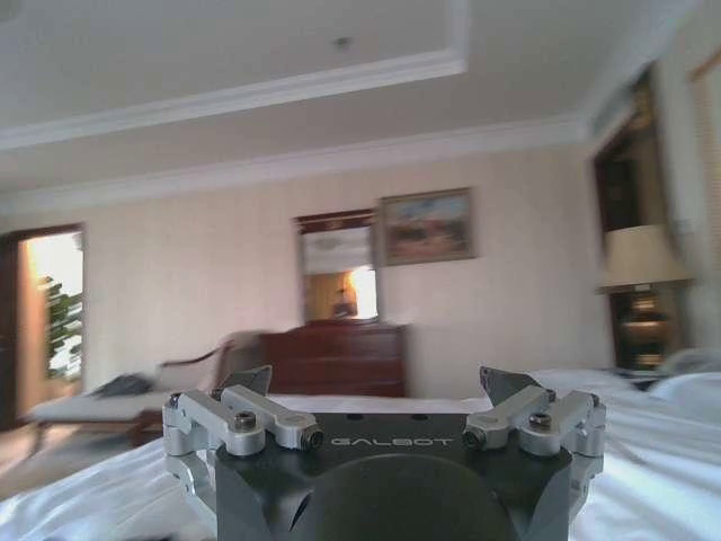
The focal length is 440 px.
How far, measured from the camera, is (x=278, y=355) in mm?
3370

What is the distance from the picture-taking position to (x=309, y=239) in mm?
3830

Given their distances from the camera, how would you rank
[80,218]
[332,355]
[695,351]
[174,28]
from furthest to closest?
[80,218] → [332,355] → [174,28] → [695,351]

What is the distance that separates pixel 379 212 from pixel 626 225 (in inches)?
73.23

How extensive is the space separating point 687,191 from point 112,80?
3.347 meters

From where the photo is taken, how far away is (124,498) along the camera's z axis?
0.840 meters

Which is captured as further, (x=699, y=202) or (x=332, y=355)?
(x=332, y=355)

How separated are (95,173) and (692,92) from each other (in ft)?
14.627

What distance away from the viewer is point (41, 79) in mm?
2749

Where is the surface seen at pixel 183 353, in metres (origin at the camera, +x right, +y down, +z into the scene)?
(-1.567, 0.728, 4.008)

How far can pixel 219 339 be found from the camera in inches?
155.31

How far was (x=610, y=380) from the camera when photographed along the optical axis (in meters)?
1.487

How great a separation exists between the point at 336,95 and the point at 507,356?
2.318 meters

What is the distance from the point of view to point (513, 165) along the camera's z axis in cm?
356.1

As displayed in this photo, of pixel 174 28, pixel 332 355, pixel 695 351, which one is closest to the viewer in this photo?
pixel 695 351

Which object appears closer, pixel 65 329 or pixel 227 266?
pixel 227 266

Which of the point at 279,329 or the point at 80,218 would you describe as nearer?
the point at 279,329

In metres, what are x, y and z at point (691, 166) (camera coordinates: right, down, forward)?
(1.595, -0.510, 2.076)

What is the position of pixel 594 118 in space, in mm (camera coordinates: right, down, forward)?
(1786, -1156, 3271)

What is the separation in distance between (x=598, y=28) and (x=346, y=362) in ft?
8.537

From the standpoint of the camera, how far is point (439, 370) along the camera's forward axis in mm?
3535

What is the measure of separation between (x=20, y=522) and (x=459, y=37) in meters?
2.756

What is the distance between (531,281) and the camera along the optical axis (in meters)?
3.454
